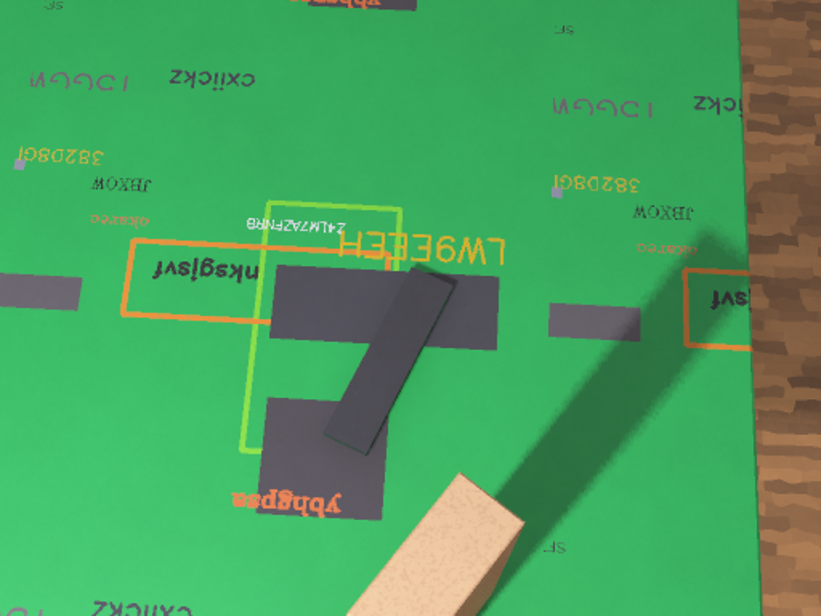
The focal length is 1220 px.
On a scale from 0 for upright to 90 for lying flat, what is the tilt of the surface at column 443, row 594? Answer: about 90°
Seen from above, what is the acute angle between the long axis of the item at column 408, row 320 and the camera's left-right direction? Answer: about 64°
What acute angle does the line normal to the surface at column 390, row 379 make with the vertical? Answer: about 0°
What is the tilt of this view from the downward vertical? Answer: about 20°
